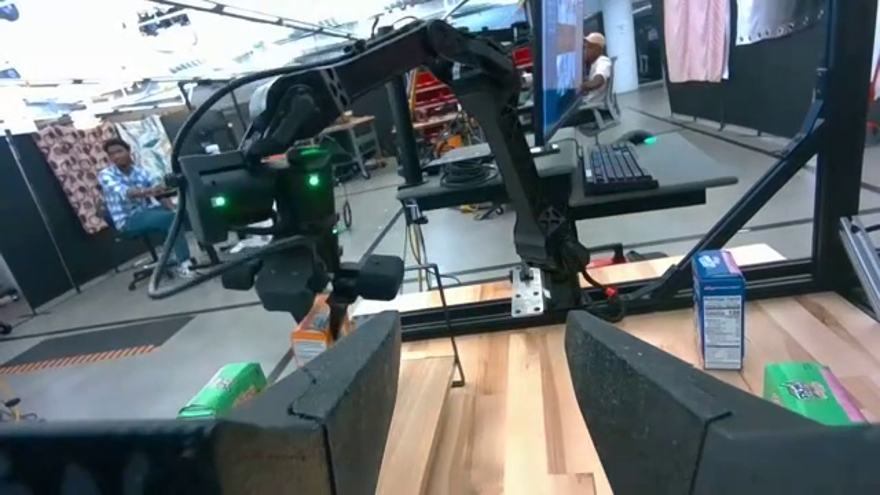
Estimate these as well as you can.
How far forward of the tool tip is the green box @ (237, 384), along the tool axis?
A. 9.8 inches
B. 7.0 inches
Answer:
A.
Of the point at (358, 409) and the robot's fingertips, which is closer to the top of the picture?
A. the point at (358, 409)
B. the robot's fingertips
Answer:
B.
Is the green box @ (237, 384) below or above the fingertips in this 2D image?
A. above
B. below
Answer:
B.
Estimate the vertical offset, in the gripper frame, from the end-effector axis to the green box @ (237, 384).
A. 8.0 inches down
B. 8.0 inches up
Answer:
A.
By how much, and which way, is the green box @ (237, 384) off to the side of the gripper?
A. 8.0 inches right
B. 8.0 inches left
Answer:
B.
